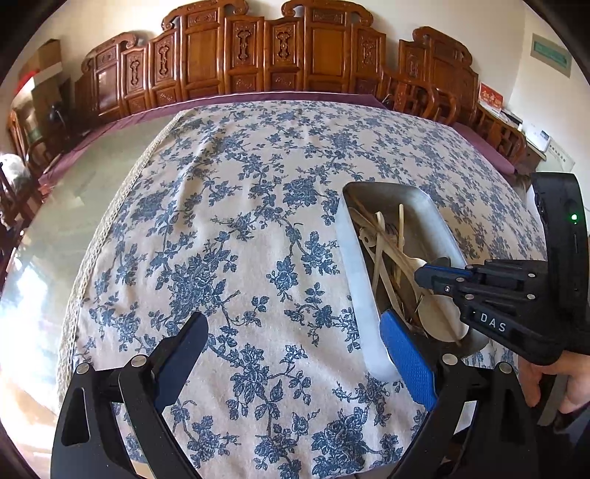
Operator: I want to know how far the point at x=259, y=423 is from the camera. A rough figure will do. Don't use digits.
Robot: fifteen centimetres
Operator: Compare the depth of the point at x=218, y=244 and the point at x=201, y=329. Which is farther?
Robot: the point at x=218, y=244
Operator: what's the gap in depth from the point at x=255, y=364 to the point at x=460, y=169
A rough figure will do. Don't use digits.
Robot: twenty-four centimetres
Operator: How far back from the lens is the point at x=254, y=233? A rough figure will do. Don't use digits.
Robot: twenty-six centimetres
